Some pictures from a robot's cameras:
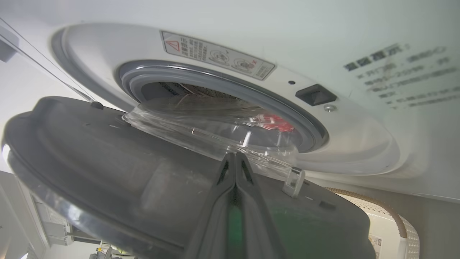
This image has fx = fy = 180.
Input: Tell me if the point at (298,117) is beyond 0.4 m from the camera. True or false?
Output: false
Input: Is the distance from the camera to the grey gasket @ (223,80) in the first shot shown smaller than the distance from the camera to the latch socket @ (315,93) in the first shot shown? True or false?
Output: false
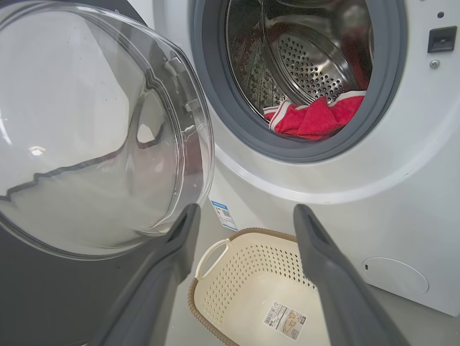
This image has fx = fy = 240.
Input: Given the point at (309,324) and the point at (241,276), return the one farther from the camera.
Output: the point at (241,276)
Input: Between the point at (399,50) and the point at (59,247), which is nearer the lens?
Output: the point at (59,247)
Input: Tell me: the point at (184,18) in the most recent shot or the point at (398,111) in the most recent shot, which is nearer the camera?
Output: the point at (398,111) in the most recent shot
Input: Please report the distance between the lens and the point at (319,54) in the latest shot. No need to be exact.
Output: 0.59 m
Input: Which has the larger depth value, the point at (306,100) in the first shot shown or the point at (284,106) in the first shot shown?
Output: the point at (284,106) in the first shot shown
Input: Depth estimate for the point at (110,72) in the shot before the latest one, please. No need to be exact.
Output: 0.21 m
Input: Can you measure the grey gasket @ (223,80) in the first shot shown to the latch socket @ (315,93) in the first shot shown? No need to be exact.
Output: 0.07 m
